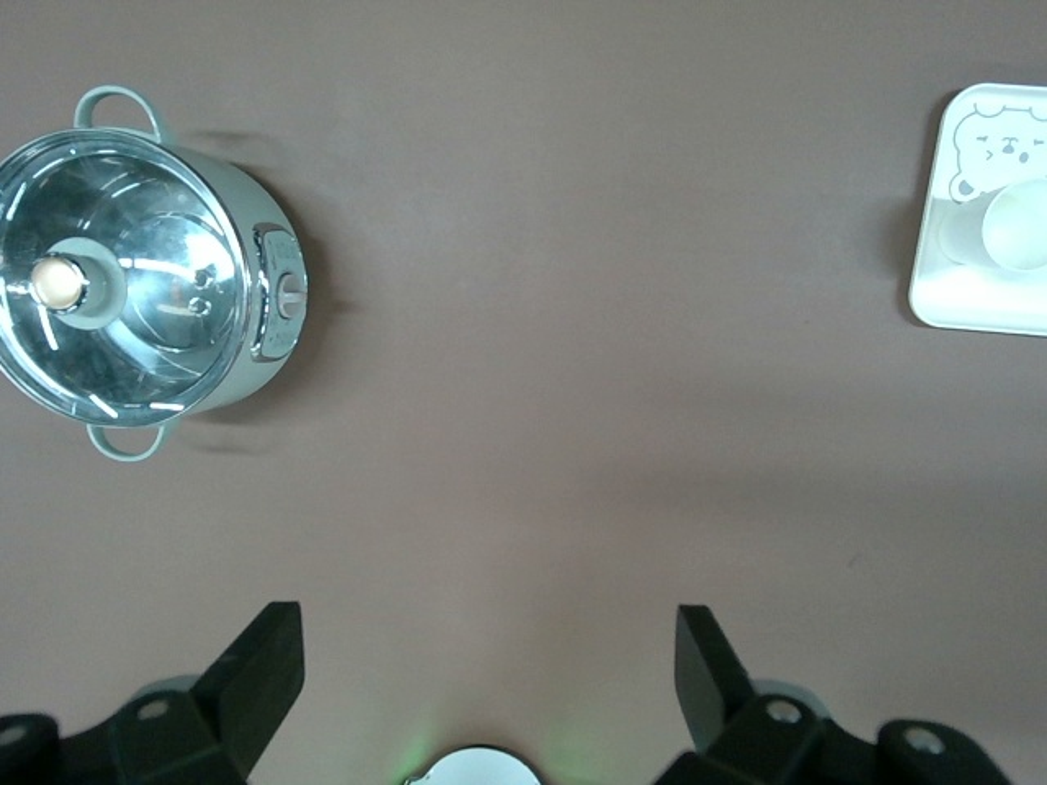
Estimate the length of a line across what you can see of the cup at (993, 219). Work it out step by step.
True size ≈ 6.1 cm
Opposite edges: (993, 192), (993, 267)
Size in the image = 267 - 192 = 75 px
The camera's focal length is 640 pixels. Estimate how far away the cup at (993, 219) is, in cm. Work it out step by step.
Depth = focal length * true size / size in the image = 640 * 6.1 / 75 = 52.1 cm
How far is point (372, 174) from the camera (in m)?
0.62
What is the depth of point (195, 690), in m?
0.12
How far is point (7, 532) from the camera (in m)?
0.71
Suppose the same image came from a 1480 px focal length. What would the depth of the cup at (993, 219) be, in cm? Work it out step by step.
Depth = focal length * true size / size in the image = 1480 * 6.1 / 75 = 120.4 cm
